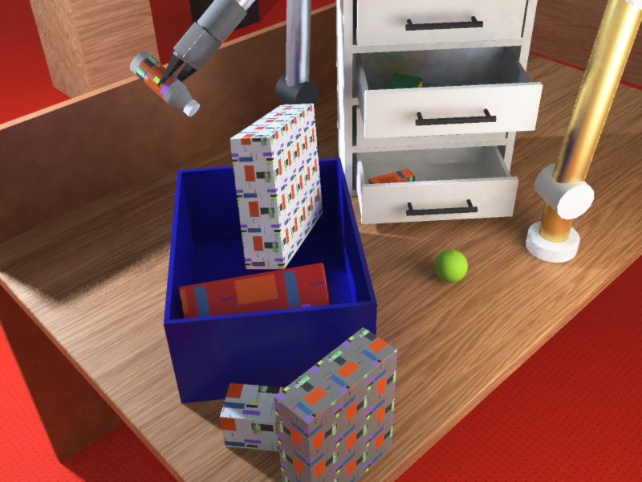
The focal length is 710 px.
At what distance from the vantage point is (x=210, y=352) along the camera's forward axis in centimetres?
103.5

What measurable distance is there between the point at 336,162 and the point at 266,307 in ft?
1.270

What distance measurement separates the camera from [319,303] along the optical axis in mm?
1040

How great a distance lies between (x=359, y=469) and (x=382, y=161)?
776 mm

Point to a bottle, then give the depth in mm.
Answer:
[167, 89], 1311 mm

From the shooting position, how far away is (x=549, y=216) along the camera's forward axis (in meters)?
1.302

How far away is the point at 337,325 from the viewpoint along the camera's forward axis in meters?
1.030

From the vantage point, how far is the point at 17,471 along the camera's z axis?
5.896 feet

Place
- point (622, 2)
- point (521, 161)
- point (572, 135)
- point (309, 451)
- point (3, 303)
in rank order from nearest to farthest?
point (309, 451) → point (622, 2) → point (572, 135) → point (3, 303) → point (521, 161)

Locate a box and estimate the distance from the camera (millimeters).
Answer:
(277, 185), 1019 millimeters

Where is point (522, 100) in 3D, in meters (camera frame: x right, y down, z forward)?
(0.346, -0.242, 1.225)

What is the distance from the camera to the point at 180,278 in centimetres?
116.3

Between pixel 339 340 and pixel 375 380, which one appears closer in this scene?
pixel 375 380

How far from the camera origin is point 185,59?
4.228ft

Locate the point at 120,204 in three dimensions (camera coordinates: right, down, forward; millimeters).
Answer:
(-427, -78, 1522)

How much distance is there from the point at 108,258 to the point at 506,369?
2.512 ft

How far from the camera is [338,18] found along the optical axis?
1428mm

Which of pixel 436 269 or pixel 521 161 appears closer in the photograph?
pixel 436 269

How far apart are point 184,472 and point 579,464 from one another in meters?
1.158
